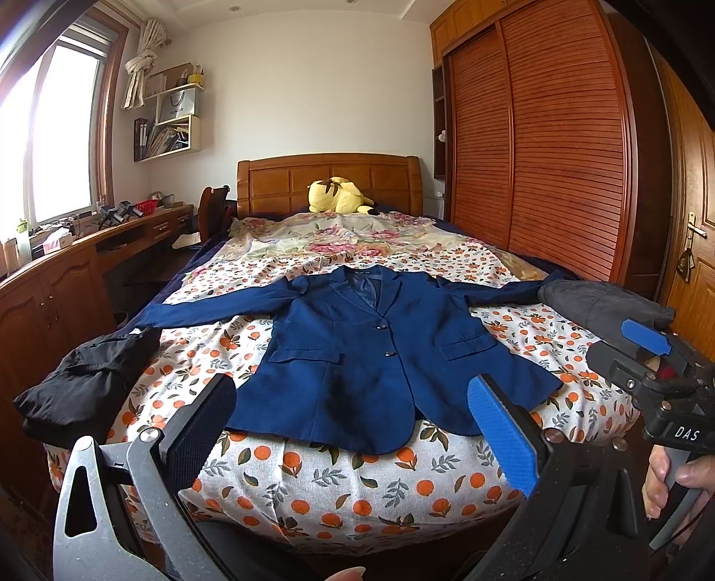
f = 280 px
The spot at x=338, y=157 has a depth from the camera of 191.0 cm.
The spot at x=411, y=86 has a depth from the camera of 176.7 cm.
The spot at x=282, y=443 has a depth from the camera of 28.7 cm.
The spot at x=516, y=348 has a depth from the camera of 49.5 cm.
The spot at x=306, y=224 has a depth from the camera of 165.2 cm.
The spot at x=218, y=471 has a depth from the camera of 24.4 cm.
